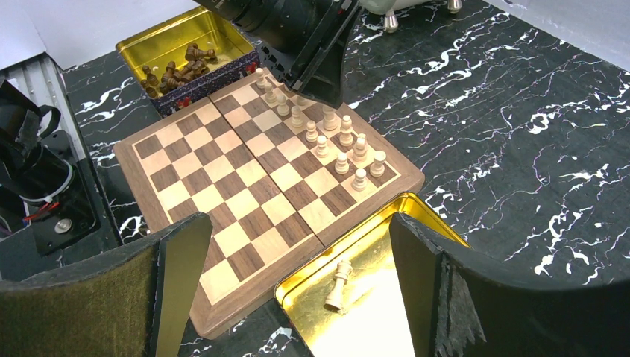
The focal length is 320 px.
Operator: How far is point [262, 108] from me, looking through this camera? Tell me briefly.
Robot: 44.2 centimetres or so.
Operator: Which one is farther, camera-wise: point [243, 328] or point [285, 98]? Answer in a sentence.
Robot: I'd go with point [285, 98].
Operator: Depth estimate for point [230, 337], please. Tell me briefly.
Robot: Depth: 31.3 centimetres.
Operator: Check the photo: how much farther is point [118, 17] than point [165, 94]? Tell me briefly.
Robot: Around 17.9 centimetres deeper.
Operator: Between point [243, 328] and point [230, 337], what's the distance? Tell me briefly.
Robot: Close to 1.5 centimetres.
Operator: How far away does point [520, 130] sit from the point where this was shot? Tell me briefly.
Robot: 42.3 centimetres, roughly.
